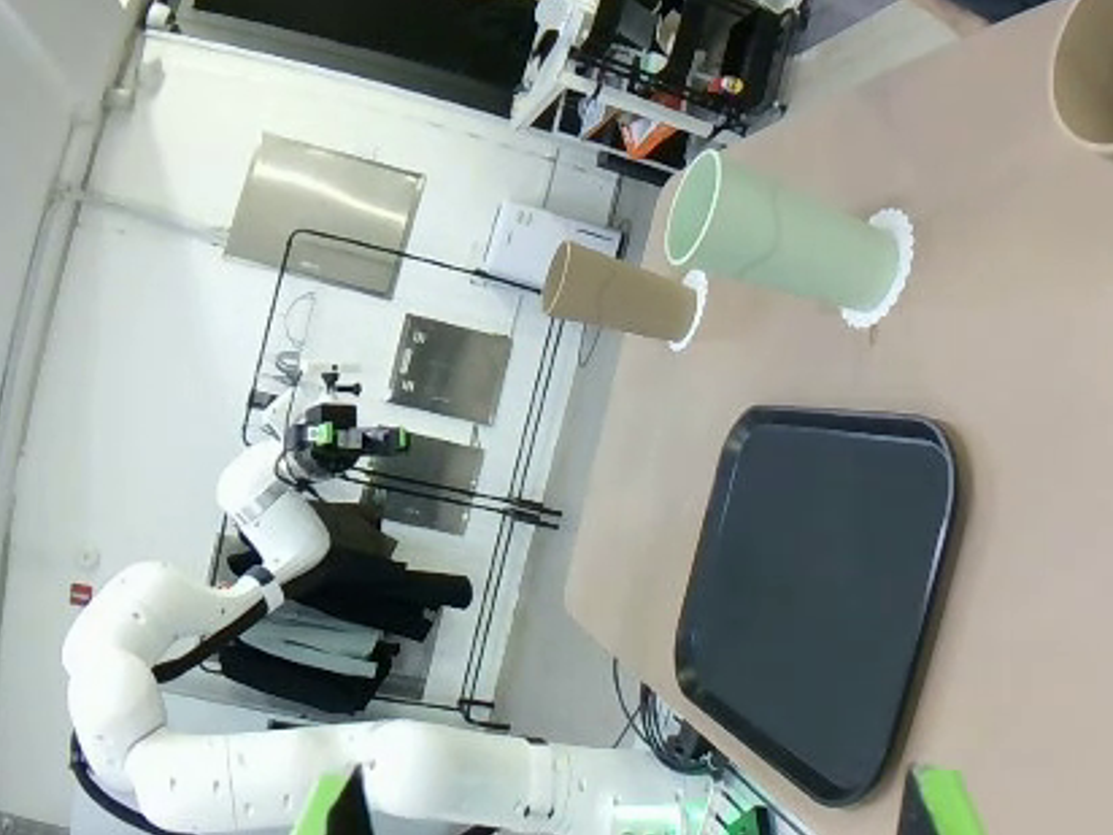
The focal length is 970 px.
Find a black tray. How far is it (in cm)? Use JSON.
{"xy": [809, 612], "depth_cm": 70.5}
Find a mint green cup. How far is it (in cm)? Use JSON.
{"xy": [744, 225], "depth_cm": 64.2}
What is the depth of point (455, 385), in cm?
458.8
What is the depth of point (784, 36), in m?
3.026
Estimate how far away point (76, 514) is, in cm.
426.0
